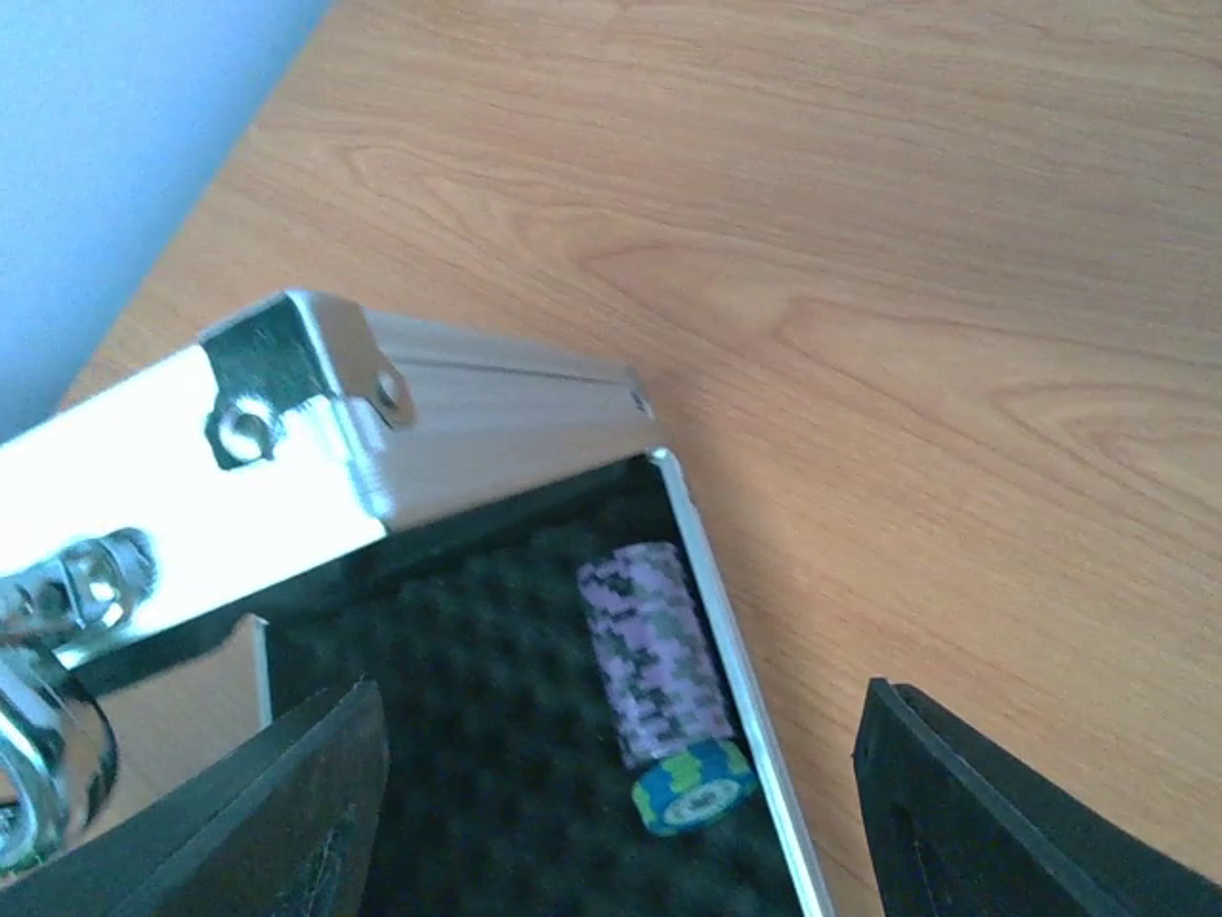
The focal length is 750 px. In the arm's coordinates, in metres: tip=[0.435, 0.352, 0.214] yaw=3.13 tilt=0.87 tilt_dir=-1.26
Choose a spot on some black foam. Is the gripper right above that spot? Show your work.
Black foam: at (506, 810)
Going straight down, the gripper lands at: (819, 736)
Error right in the picture: about -0.117 m
Error up in the picture: about -0.028 m
Picture right, in the arm's axes = (cos(yaw), sin(yaw)) = (cos(3.13), sin(3.13)) = (-1.000, 0.012)
Picture up, in the arm's axes = (-sin(yaw), cos(yaw)) = (-0.012, -1.000)
Move = error right * picture right + error up * picture up = -0.117 * (-1.000, 0.012) + (-0.028) * (-0.012, -1.000) = (0.117, 0.027) m
New position = tip + move = (0.435, 0.352) + (0.117, 0.027) = (0.552, 0.379) m
Distance to move = sqrt(0.117^2 + 0.027^2) = 0.120 m
Lined up (within 0.02 m)? 0.120 >= 0.02, so no
